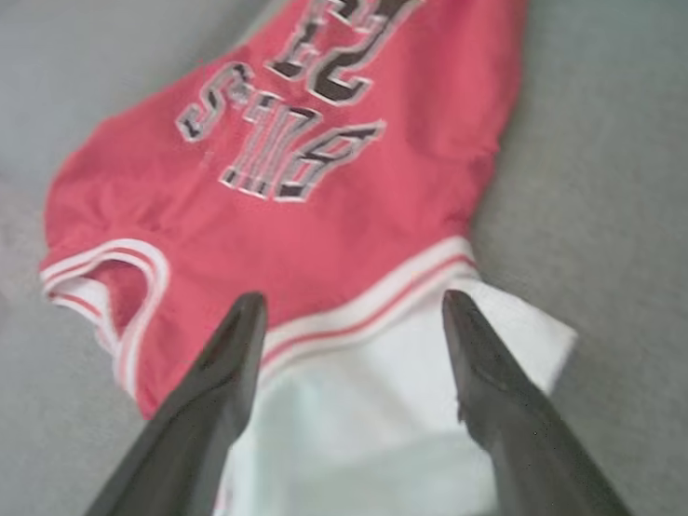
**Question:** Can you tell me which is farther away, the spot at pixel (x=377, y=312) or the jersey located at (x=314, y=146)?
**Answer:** the jersey located at (x=314, y=146)

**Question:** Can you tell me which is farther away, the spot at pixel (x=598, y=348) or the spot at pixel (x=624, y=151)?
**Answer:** the spot at pixel (x=624, y=151)

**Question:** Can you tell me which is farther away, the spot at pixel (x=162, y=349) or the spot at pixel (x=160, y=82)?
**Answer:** the spot at pixel (x=160, y=82)

